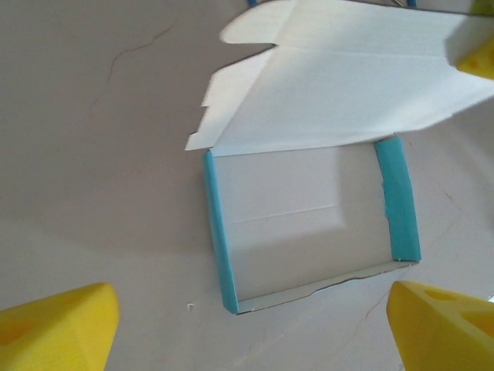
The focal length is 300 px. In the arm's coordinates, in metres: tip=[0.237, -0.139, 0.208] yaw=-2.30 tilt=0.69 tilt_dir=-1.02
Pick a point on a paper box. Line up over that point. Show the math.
Paper box: at (311, 206)
Going straight down, the gripper lands at: (205, 266)
Gap right in the image ≈ 0.107 m
Gap up in the image ≈ 0.057 m
Image right, in the arm's axes = (cos(yaw), sin(yaw)) = (cos(-2.30), sin(-2.30)) = (-0.666, -0.746)
Image up, in the arm's axes = (-sin(yaw), cos(yaw)) = (0.746, -0.666)
Move = gap right * image right + gap up * image up = 0.107 * (-0.666, -0.746) + 0.057 * (0.746, -0.666) = (-0.029, -0.118) m
Target = tip + move = (0.237, -0.139) + (-0.029, -0.118) = (0.208, -0.257) m
Length of the move = sqrt((-0.029)^2 + (-0.118)^2) = 0.122 m
Lined up before the move (within 0.02 m)? 0.122 >= 0.02, so no
